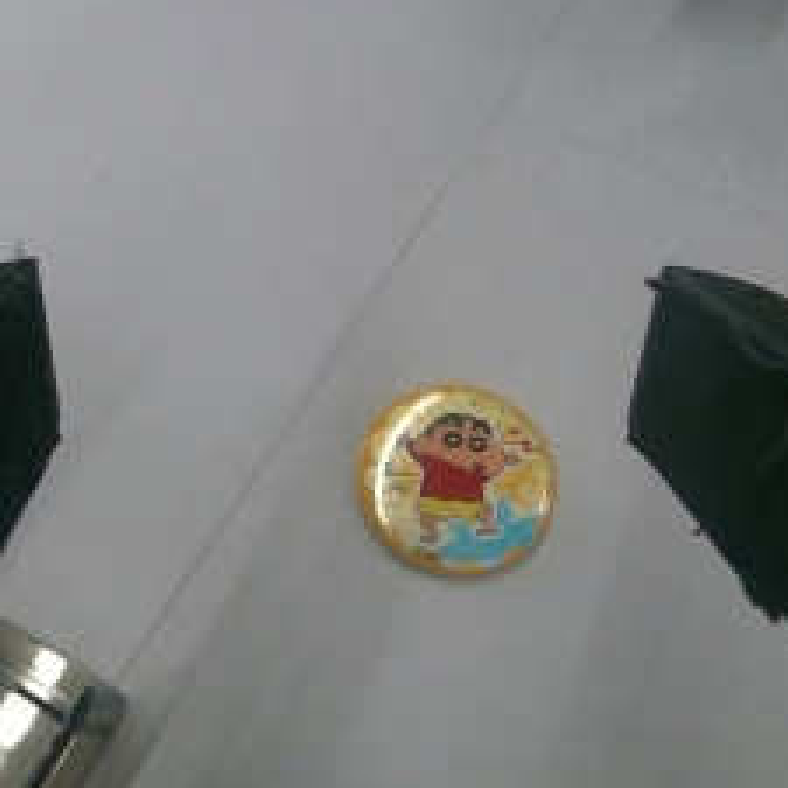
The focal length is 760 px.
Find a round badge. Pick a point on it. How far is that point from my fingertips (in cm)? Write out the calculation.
Where the fingertips would meet: at (328, 345), depth ≈ 10.8 cm
Round badge: at (457, 474), depth ≈ 16.8 cm
Ahead = object depth - fingertip depth = 16.8 - 10.8 = 6.0 cm
Right of the fingertips ≈ 3.1 cm
Down from the fingertips ≈ 2.6 cm
Distance = sqrt(ahead^2 + right^2 + down^2) = sqrt(6.0^2 + 3.1^2 + 2.6^2) = 7.2 cm
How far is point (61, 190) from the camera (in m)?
0.217
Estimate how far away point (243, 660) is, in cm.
15.7
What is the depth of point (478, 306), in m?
0.196
